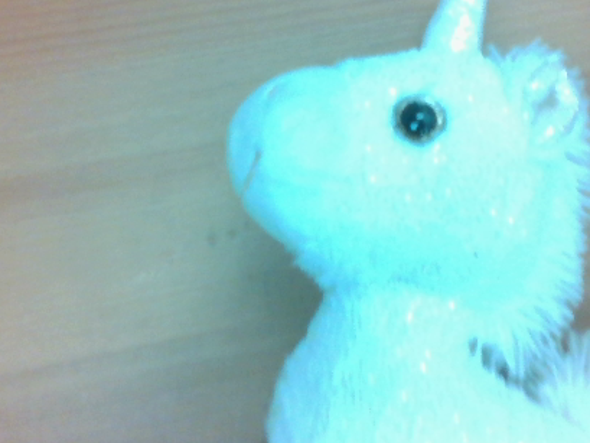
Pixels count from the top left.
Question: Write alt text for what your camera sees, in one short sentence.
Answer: A sparkly, pale blue-white stuffed unicorn seen from the side against a wood-grain surface.

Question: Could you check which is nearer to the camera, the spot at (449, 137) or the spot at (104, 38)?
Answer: The spot at (449, 137)

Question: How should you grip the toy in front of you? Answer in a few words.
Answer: Gently, around the body or neck.

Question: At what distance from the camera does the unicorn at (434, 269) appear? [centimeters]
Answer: Roughly 20.7 cm

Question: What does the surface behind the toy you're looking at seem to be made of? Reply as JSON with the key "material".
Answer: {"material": "wood"}

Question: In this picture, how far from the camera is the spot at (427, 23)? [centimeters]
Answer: Roughly 25.7 cm

